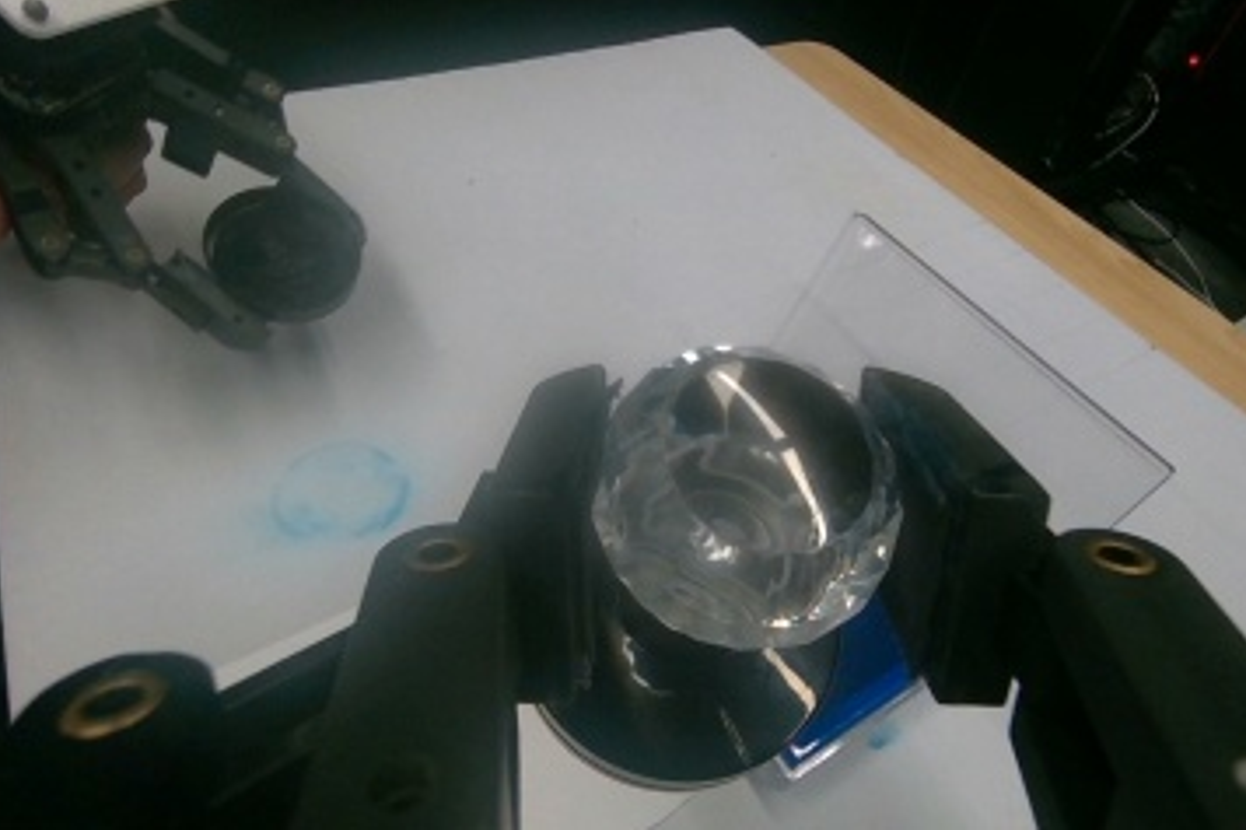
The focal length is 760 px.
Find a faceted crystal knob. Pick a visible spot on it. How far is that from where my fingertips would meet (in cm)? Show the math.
Where the fingertips would meet: pixel (730, 453), depth: about 11.2 cm
Faceted crystal knob: pixel (747, 495), depth: about 8.8 cm
Ahead = object depth - fingertip depth = 8.8 - 11.2 = -2.4 cm
Right of the fingertips: about 0.0 cm
Down from the fingertips: about 0.3 cm
Distance = sqrt(ahead^2 + right^2 + down^2) = sqrt((-2.4)^2 + 0.0^2 + 0.3^2) = 2.4 cm
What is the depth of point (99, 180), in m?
0.262
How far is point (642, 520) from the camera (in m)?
0.087
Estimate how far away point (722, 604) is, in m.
0.084
